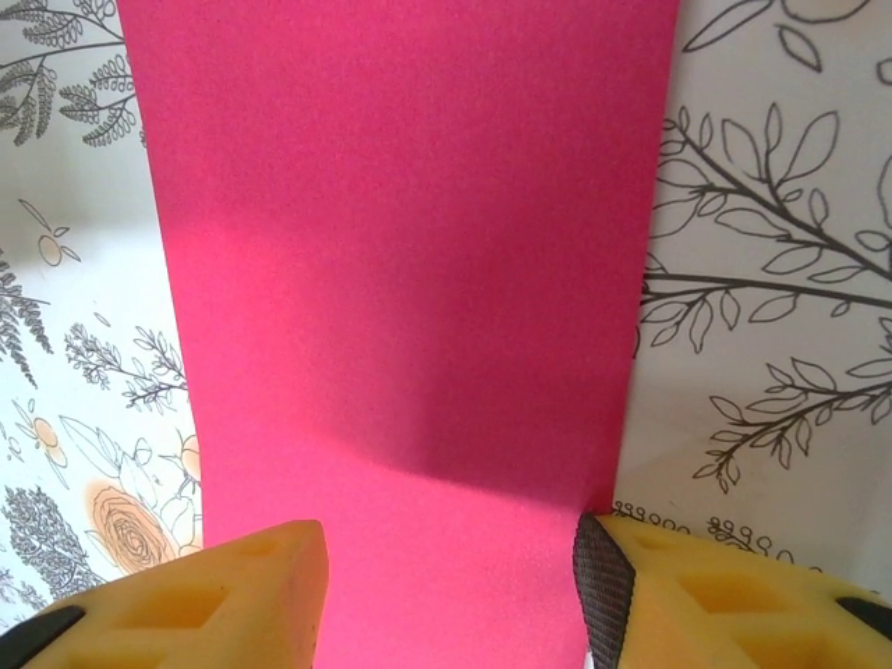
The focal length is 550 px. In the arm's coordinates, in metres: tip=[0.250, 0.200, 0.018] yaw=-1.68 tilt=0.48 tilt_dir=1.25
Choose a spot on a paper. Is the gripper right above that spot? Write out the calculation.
Paper: at (404, 188)
Spot straight below the gripper: (477, 511)
Offset right in the picture ≈ -0.011 m
Offset up in the picture ≈ 0.058 m
Picture right, in the arm's axes = (cos(yaw), sin(yaw)) = (cos(-1.68), sin(-1.68)) = (-0.109, -0.994)
Picture up, in the arm's axes = (-sin(yaw), cos(yaw)) = (0.994, -0.109)
Move = offset right × picture right + offset up × picture up = -0.011 × (-0.109, -0.994) + 0.058 × (0.994, -0.109) = (0.059, 0.005) m
New position = tip + move = (0.250, 0.200) + (0.059, 0.005) = (0.309, 0.205) m
Distance to move = √(0.059² + 0.005²) = 0.059 m
Lined up (within 0.02 m)? 0.059 ≥ 0.02, so no
